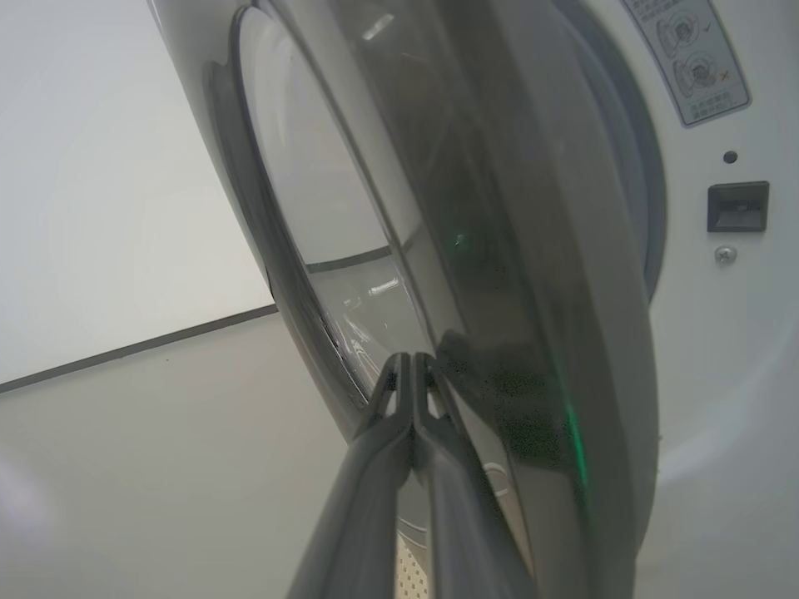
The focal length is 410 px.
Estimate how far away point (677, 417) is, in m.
0.250
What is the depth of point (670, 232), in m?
0.205
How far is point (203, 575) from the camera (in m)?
0.695
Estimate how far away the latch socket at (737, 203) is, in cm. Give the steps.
True size ≈ 2.2 cm
Endpoints: (737, 232), (738, 183)
Apparent size = √((738 - 737)² + (232 - 183)²) = 49 px
Distance from the camera = focal length · true size / apparent size = 410 · 2.2 / 49 = 18.4 cm
